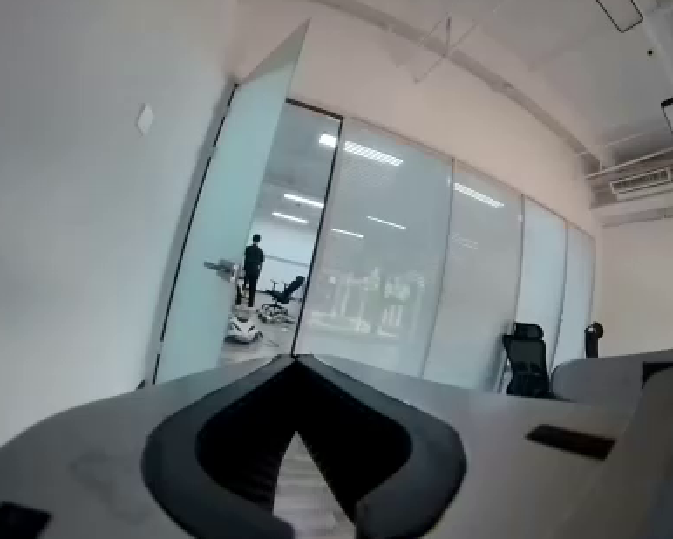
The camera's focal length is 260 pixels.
Point [506, 360] has a depth from the camera of 2.64 metres.
When point [483, 213] and point [318, 117] are compared by distance to the camera, the closer is point [318, 117].
The range from the camera to point [311, 201] is 1.84 metres.
The nearer to the camera, of point [156, 220] and point [398, 358], is point [156, 220].
Point [483, 213] and point [328, 173] are 1.59 metres apart.
From the lens, point [328, 173] is about 1.86 metres away.
